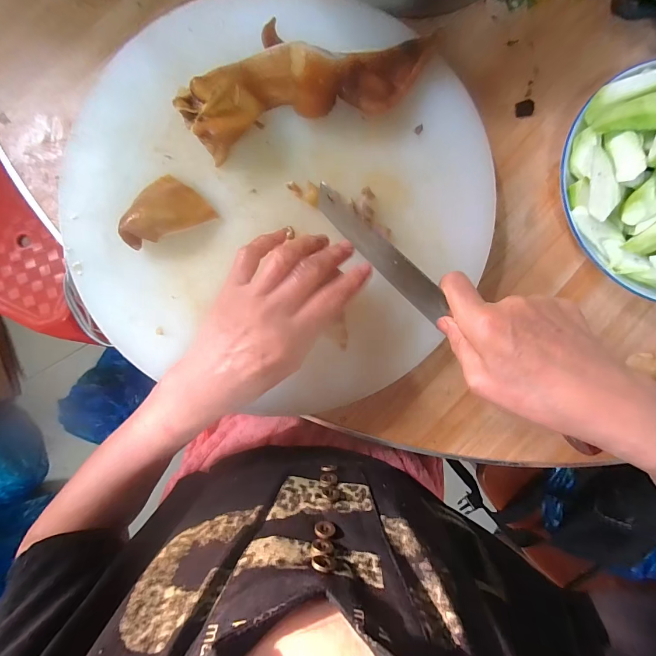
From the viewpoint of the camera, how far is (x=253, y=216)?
0.33 metres

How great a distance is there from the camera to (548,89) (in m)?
0.36

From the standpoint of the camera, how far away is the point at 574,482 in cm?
59.5

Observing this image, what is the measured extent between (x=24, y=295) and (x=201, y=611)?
67.6 cm

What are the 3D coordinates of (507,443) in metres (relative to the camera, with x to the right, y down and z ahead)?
(0.188, 0.121, 0.346)

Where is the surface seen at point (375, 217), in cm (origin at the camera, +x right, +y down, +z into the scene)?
(4.6, -10.6, 31.8)

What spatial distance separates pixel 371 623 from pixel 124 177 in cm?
39.9

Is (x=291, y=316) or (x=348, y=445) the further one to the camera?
(x=348, y=445)

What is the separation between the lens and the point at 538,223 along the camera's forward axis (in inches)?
14.00

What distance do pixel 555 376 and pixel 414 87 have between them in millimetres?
292

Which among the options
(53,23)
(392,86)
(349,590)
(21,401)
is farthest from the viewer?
(21,401)

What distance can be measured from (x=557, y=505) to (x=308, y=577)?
63.7 centimetres

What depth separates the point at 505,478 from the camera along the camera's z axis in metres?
0.65

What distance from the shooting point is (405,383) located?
0.35m

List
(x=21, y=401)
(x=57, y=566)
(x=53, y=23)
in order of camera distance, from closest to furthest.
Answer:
(x=57, y=566)
(x=53, y=23)
(x=21, y=401)

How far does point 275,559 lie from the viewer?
208 mm

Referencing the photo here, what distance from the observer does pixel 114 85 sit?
321mm

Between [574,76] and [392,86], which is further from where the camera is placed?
[574,76]

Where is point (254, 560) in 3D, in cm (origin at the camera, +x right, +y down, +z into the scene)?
(-4.6, 14.6, 20.8)

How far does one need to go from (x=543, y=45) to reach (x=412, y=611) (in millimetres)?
534

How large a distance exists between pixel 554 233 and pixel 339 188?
0.779 feet

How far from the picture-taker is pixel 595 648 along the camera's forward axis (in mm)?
232

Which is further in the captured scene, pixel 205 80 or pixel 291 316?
pixel 205 80
